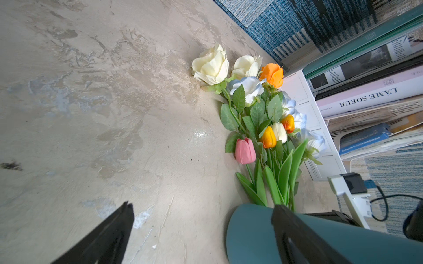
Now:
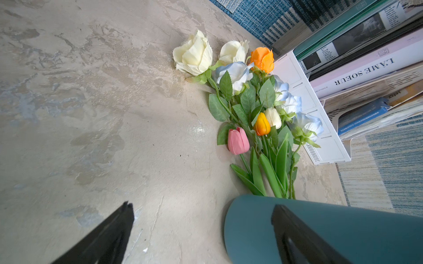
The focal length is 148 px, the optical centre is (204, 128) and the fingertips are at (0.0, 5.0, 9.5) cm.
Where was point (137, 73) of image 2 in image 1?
[158, 78]
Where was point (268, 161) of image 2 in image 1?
[271, 173]
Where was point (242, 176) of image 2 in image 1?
[247, 186]
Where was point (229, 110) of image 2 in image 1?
[238, 121]
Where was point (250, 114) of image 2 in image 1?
[258, 126]
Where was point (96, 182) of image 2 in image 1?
[116, 177]
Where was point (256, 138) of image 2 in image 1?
[262, 150]
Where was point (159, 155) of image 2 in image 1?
[172, 157]
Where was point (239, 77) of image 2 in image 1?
[251, 90]
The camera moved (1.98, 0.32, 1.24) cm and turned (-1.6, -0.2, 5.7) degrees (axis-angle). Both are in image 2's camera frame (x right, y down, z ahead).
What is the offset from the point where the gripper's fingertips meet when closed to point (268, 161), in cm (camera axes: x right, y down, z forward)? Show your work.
In image 1: (271, 173)
Lens distortion: small
Corrected for the turn = (271, 173) rotated by (1.6, 0.2, -5.7) degrees = (275, 162)
Parallax in x = 275 - 268 = 7 px, too small to triangulate
Depth by eye ≈ 25.8 cm
Right of the camera ≈ 11.1 cm
Down from the camera ≈ 5.5 cm
Offset = (right, down, depth) - fingertips = (11.1, 5.5, 25.8) - (0.0, 5.0, 9.5) = (11.1, 0.5, 16.3) cm
Would closing now pinch that exact spot? no
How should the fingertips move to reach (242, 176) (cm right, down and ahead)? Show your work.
In image 1: (247, 186)
Lens distortion: small, but non-square pixels can throw off triangulation
Depth by eye ≈ 25.5 cm
Right of the camera ≈ 6.6 cm
Down from the camera ≈ 7.9 cm
Offset = (right, down, depth) - fingertips = (6.6, 7.9, 25.5) - (0.0, 5.0, 9.5) = (6.6, 2.9, 16.0) cm
Would closing now pinch that exact spot? no
